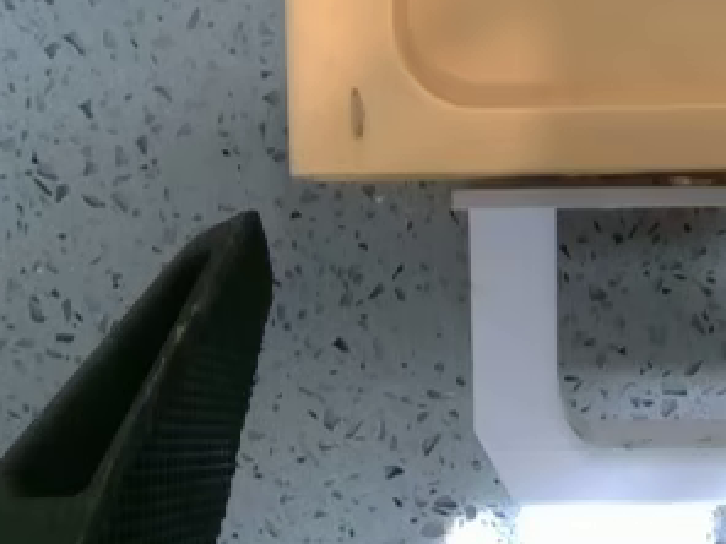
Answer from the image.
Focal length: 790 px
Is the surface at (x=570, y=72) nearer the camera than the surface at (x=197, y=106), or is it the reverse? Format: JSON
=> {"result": "surface at (x=570, y=72)"}
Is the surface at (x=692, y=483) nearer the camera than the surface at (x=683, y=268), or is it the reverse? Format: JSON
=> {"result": "surface at (x=692, y=483)"}
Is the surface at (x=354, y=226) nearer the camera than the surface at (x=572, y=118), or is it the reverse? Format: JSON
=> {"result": "surface at (x=572, y=118)"}
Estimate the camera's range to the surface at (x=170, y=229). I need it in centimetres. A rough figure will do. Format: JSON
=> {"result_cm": 19}
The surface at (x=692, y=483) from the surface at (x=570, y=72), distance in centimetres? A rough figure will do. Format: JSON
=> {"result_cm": 8}
